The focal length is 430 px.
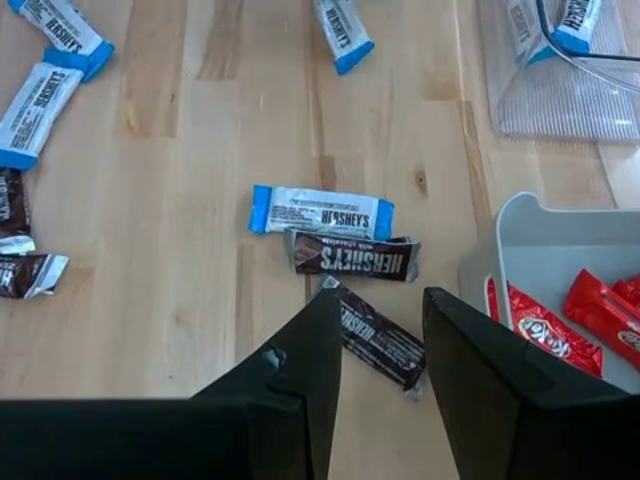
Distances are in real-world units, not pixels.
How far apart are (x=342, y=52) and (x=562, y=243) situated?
20.8cm

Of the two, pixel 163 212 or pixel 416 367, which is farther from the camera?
pixel 163 212

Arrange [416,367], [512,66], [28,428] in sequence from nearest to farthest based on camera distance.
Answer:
[28,428] → [416,367] → [512,66]

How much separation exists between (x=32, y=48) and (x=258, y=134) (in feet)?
0.591

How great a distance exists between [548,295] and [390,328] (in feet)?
0.362

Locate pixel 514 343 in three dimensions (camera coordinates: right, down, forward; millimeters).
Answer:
(33, 18, 73)

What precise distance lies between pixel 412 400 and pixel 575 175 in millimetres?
204

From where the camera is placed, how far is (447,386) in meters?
0.086

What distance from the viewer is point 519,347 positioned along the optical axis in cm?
7.1

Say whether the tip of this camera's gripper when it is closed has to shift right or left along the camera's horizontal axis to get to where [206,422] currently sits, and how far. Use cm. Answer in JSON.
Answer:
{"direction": "left", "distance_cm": 2.8}

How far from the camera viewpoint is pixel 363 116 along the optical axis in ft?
1.051

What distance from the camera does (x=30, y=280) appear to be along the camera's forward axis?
268 millimetres

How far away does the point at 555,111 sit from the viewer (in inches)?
12.78

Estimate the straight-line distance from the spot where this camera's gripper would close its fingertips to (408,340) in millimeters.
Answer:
162

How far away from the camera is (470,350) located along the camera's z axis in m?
0.074

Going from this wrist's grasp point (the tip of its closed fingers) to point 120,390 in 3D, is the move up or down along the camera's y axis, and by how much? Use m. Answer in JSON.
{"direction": "down", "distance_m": 0.069}

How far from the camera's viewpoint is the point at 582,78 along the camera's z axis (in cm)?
33.5

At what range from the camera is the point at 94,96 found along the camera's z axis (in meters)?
0.320

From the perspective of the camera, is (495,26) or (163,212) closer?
(163,212)

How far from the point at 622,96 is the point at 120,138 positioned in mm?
386

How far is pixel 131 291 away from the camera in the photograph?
27.7 cm

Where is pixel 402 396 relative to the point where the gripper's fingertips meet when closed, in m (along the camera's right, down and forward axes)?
(0.031, 0.077, 0.151)

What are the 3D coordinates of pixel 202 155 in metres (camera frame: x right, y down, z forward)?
(-0.081, -0.059, 0.307)

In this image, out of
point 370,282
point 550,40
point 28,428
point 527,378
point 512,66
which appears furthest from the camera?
point 512,66

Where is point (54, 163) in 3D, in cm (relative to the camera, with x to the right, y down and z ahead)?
(-17.8, -5.2, 30.3)

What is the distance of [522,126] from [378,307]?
0.590 feet

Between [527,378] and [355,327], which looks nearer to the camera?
[527,378]
